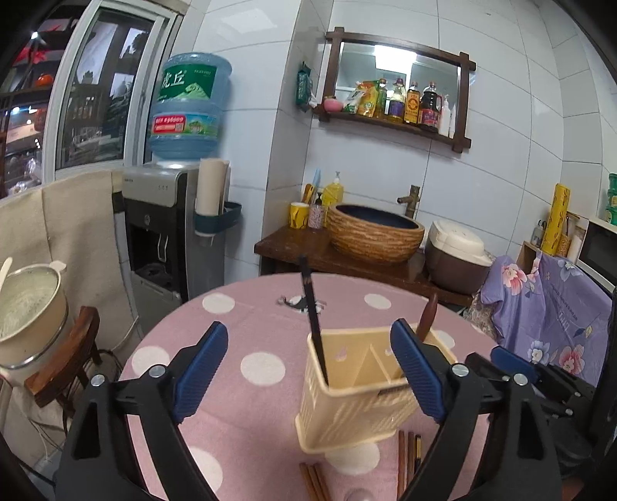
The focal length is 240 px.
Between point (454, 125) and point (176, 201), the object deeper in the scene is point (454, 125).
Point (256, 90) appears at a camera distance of 67.9cm.
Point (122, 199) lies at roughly 66.1cm from the camera.
